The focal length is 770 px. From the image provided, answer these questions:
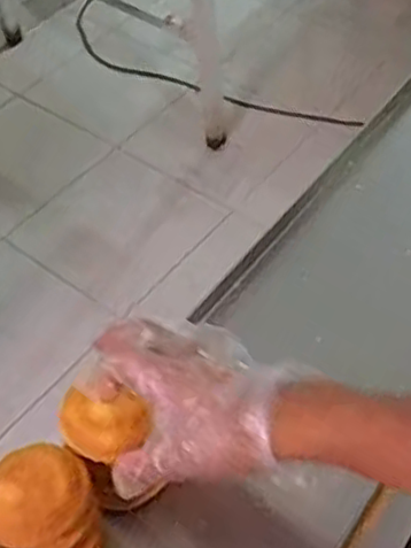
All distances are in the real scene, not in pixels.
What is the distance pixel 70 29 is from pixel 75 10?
6.1cm

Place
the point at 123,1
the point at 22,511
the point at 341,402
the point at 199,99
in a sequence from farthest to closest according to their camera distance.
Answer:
the point at 199,99, the point at 123,1, the point at 22,511, the point at 341,402

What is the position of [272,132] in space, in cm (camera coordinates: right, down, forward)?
(18.1, -38.1, 203.5)

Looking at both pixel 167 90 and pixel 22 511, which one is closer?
pixel 22 511

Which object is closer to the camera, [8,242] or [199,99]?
[8,242]

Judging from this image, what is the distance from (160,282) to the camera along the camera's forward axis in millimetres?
1739

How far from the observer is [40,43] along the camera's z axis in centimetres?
219.4

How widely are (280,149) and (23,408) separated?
914 millimetres

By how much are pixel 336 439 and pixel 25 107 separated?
1835 mm

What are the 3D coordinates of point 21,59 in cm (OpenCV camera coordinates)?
(-53.0, -61.7, 218.2)

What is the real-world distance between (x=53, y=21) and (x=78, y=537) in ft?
6.377

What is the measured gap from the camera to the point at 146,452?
0.499 meters

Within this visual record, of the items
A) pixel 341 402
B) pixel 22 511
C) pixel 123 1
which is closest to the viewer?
pixel 341 402

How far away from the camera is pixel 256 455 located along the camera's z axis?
47.2 centimetres

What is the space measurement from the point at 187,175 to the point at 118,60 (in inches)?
22.16

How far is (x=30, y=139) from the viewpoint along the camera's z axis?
2058 mm

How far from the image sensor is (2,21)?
215.9 cm

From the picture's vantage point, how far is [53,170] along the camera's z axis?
2015mm

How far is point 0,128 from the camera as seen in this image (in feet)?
6.819

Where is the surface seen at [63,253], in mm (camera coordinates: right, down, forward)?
(-322, -49, 1764)

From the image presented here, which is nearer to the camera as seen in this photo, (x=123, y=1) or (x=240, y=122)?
(x=123, y=1)

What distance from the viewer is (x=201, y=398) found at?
48.6 centimetres

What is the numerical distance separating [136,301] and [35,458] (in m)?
1.170
